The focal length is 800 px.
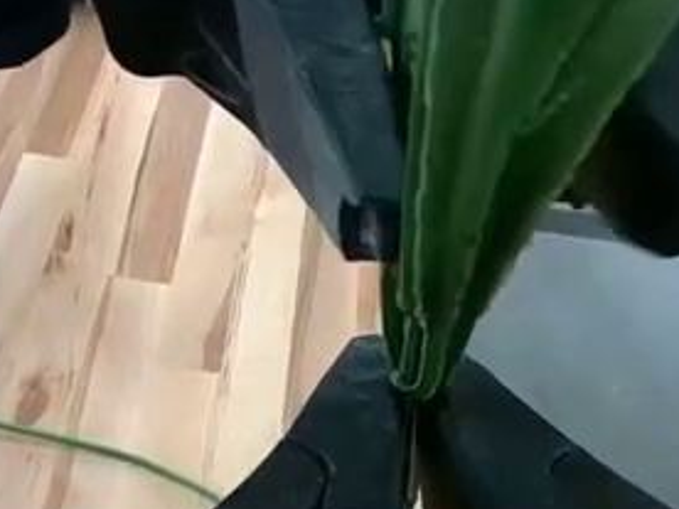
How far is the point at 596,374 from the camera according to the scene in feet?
5.21

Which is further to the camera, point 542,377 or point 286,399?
point 542,377

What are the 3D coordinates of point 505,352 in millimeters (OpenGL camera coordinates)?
(331, -196, -1594)

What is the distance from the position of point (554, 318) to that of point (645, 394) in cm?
23.1

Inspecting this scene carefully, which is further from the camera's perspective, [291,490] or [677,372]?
[677,372]

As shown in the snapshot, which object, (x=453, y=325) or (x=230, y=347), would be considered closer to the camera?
(x=453, y=325)

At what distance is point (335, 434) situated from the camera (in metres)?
0.08

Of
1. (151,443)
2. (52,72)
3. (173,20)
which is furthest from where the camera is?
(52,72)

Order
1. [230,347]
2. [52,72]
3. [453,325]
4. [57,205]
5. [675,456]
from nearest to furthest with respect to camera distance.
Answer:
[453,325] < [230,347] < [57,205] < [52,72] < [675,456]

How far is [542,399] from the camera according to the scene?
1.54m

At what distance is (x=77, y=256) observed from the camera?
564mm

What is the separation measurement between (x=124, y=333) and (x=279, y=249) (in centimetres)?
12.8

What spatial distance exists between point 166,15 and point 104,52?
0.61 meters

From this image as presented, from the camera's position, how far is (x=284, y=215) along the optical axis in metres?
0.61

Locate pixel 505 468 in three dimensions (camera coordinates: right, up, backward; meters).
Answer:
(0.015, -0.019, -0.070)

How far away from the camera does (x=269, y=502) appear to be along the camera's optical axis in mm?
63

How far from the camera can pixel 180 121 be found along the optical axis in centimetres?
65.5

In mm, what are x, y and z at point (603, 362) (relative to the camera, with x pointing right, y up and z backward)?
(534, -218, -1607)

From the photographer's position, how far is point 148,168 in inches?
24.45

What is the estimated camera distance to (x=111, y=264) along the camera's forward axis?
563 mm

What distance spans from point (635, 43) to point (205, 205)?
21.54 inches

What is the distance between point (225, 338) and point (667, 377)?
1312mm

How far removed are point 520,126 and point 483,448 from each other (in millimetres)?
33
